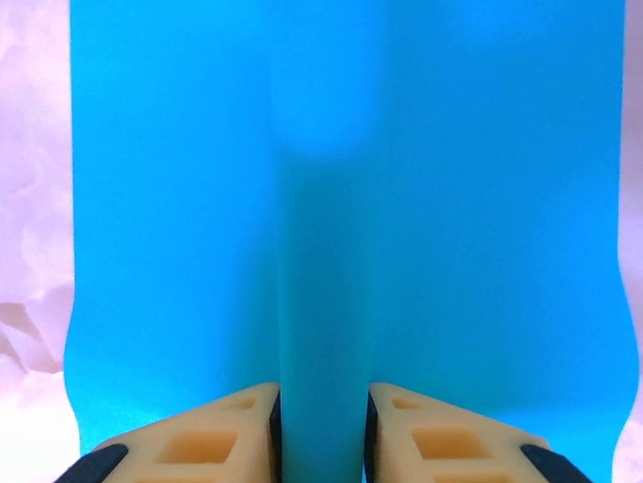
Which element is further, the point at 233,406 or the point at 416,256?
the point at 416,256

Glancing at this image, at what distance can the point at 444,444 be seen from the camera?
70 mm

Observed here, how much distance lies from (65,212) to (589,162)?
136 millimetres

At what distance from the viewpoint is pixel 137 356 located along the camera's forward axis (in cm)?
11.1

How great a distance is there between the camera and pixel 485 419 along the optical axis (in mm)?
70

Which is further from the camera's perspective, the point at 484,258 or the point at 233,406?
the point at 484,258

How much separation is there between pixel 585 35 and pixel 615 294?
64mm

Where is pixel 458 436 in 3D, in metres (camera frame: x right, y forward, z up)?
(0.024, 0.069, -0.034)

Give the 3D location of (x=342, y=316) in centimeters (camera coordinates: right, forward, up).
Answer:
(0.4, 6.9, -1.3)

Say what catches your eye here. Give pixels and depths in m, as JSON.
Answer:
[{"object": "sheet", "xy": [323, 307], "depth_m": 0.069}]

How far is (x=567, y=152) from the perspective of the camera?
0.326 feet

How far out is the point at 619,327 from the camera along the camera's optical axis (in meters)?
0.104

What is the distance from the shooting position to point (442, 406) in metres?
0.075

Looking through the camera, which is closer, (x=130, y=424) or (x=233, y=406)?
(x=233, y=406)

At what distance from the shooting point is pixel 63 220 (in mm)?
110

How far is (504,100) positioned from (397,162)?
3.0 cm

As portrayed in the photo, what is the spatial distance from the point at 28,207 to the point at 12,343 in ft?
0.130

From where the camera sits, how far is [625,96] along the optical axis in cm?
9.9
